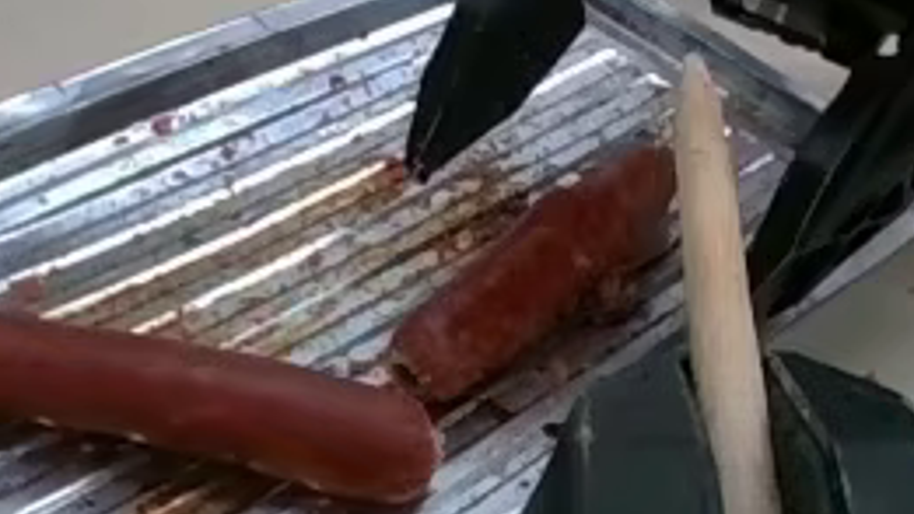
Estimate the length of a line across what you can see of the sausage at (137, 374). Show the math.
Actual span ≈ 1.5 cm
Opposite edges: (124, 437), (145, 337)
Span in the image = √((145 − 124)² + (437 − 337)²) = 102 px
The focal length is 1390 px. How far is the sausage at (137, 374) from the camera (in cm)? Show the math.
Distance from the camera = focal length × actual span / span in the image = 1390 × 1.5 / 102 = 20.4 cm
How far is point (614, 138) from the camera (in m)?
0.314
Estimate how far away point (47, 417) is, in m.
0.210
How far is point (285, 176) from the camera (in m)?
0.280
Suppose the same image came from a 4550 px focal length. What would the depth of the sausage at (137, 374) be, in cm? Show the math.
Distance from the camera = focal length × actual span / span in the image = 4550 × 1.5 / 102 = 66.9 cm
